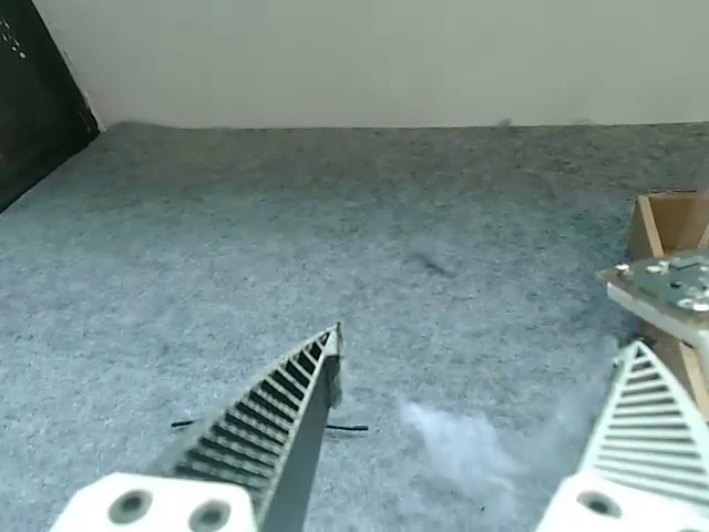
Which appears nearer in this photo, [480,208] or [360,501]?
[360,501]

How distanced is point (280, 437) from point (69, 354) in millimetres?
294

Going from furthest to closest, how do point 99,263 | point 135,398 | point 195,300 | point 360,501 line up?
point 99,263 > point 195,300 > point 135,398 > point 360,501

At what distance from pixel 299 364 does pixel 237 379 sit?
18.7 cm

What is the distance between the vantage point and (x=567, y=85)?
41.6cm

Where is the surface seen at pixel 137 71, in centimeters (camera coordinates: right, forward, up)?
(-22.4, 52.1, 20.1)

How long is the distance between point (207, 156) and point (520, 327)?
347mm

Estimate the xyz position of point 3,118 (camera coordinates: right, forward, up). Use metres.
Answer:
(-0.343, 0.490, 0.145)

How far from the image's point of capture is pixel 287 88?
487 mm

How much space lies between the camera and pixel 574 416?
0.247 meters

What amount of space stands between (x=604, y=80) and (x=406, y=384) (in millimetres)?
306

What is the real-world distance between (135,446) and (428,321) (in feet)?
0.586

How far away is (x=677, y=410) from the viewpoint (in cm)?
8.9

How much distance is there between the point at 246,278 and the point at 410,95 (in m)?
0.232

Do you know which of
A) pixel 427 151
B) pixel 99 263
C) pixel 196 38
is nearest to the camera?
pixel 99 263

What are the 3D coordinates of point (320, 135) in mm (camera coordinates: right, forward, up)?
(-32, 491, 127)

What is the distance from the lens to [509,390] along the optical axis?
0.262m

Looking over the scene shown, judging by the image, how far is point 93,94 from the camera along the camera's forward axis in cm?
55.7

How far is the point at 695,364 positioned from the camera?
210 mm

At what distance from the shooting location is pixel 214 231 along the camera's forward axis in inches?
15.99

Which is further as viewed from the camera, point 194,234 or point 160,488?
point 194,234

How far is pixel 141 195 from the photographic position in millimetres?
463

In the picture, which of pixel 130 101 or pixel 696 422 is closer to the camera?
pixel 696 422
